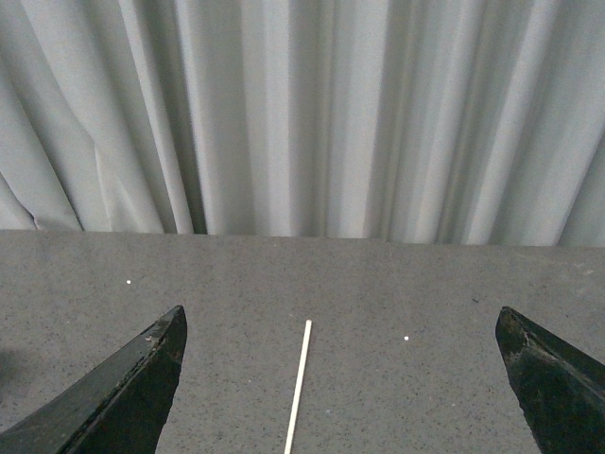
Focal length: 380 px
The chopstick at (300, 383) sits 0.348 meters from the gripper's fingertips.
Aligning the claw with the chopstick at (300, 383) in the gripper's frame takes 0.012 meters to the left and 0.284 meters down.
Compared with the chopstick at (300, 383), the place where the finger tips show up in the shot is higher.
